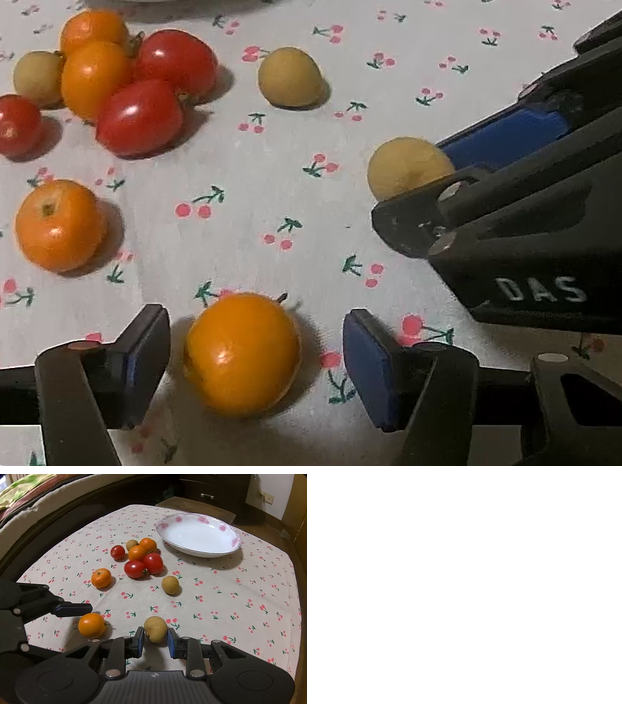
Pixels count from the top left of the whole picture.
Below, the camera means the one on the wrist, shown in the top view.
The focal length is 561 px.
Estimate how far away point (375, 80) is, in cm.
24.2
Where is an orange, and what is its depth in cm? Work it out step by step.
Pixel: (242, 352)
Opposite edges: (198, 393), (290, 315)
Size in the image = √((290 − 198)² + (393 − 315)²) = 121 px
Real size ≈ 3.2 cm
Distance from the camera = focal length × real size ÷ size in the image = 561 × 3.2 ÷ 121 = 14.8 cm
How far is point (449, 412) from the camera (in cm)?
7.8
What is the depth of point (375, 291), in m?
0.179
